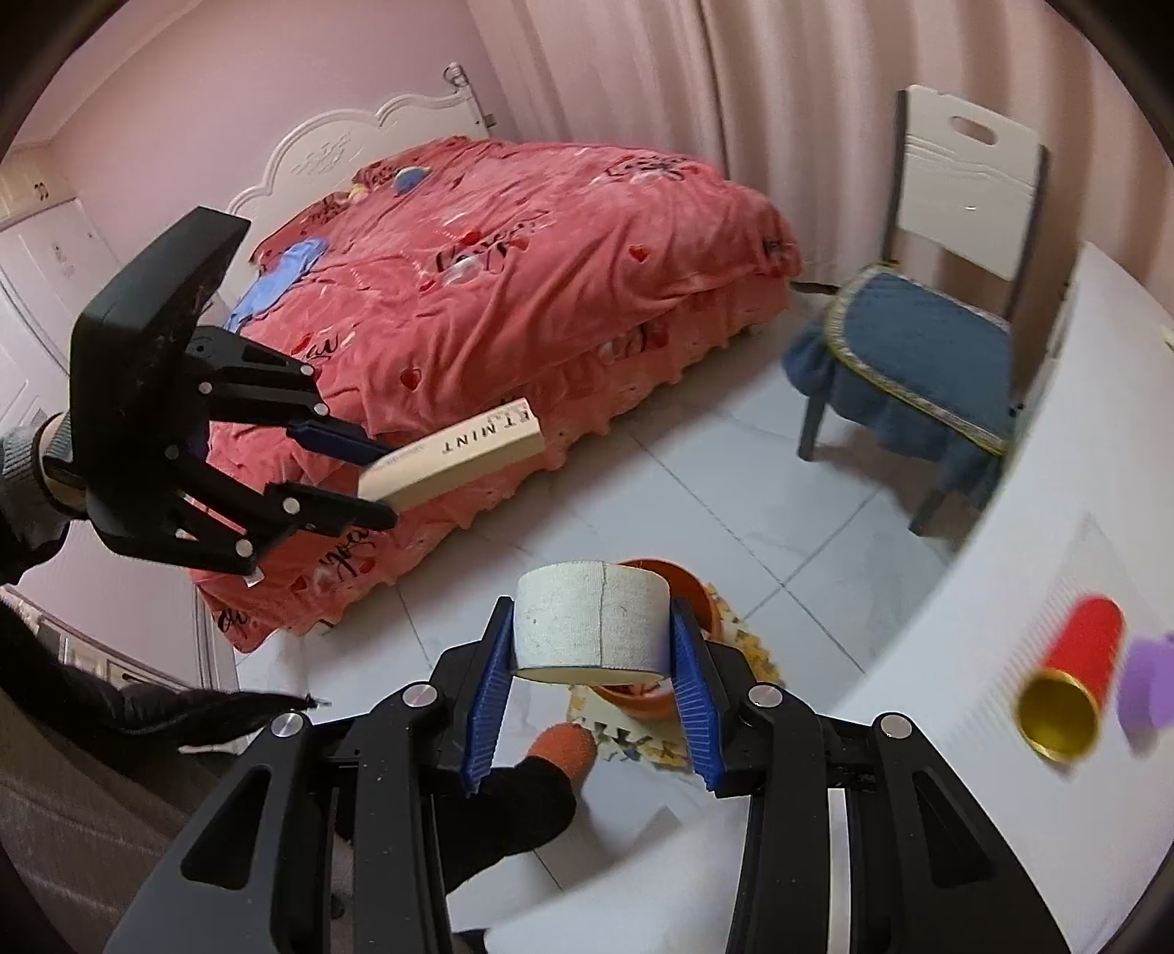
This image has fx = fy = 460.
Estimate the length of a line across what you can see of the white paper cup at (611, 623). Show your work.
Physical size ≈ 3.8 cm
Edges: (512, 623), (670, 623)
Size in the image = 670 − 512 = 158 px
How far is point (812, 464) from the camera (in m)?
1.045
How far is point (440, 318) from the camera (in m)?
0.807
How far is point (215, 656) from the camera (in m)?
1.165
